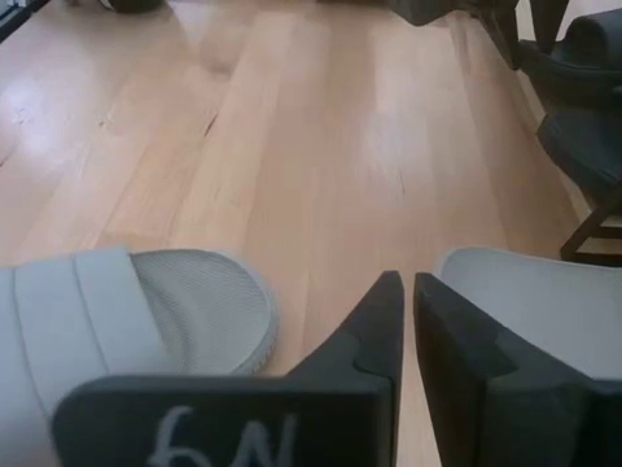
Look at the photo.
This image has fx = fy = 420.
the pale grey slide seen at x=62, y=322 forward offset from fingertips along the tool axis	2.2 inches
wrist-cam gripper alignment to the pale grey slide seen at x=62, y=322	Left: 5.4 inches and down: 1.7 inches
